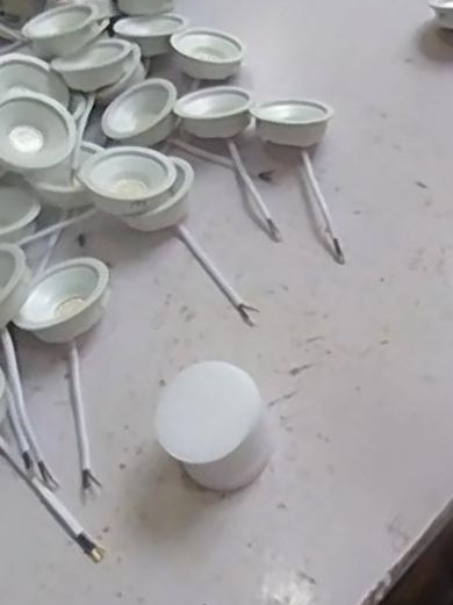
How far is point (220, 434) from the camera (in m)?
0.44
